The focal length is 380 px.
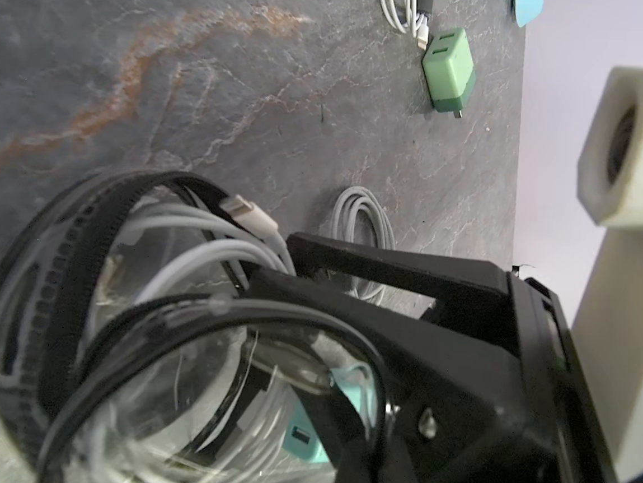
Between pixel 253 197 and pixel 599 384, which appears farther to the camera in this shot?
pixel 253 197

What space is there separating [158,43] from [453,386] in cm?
13.9

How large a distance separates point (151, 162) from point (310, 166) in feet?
0.278

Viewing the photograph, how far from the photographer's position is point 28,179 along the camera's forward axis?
0.380 ft

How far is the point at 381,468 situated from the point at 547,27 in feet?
2.216

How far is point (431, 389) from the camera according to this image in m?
0.085

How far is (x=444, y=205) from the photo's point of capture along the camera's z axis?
358 millimetres

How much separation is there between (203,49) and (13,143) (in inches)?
2.76

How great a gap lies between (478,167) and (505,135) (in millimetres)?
121

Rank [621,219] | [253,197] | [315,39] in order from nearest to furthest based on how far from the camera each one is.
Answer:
[621,219]
[253,197]
[315,39]

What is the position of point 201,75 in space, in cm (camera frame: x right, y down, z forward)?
(-4.5, -5.9, 15.2)

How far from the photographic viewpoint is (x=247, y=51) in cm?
16.7

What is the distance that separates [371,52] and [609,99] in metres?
0.183

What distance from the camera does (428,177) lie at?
32.2cm

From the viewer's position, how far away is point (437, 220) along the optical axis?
1.145 feet

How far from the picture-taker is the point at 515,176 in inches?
23.13

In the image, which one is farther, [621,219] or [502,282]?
[502,282]

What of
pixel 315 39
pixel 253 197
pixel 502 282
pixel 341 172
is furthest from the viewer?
pixel 341 172

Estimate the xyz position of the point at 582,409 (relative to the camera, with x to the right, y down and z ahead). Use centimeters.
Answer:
(6.5, 3.9, 8.6)

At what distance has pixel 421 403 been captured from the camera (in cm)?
8.6

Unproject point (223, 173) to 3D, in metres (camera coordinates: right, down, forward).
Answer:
(-0.040, -0.026, 0.164)

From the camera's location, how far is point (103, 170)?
13.0 centimetres
